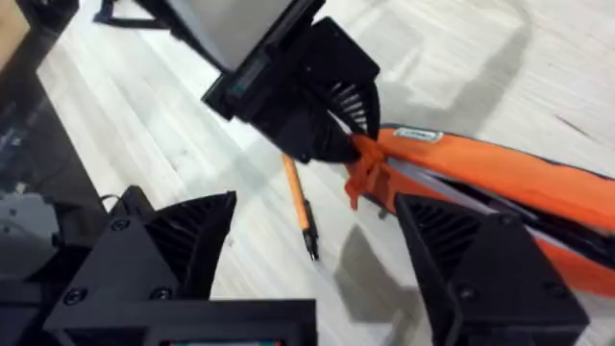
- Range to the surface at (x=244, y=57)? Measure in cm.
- The camera is separated from the surface at (x=244, y=57) by 19.9 cm.
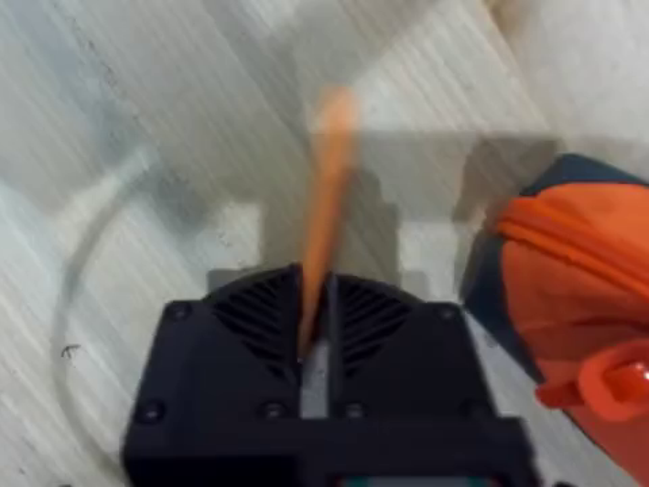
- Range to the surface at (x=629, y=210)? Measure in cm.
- The camera is separated from the surface at (x=629, y=210) by 16.3 cm.
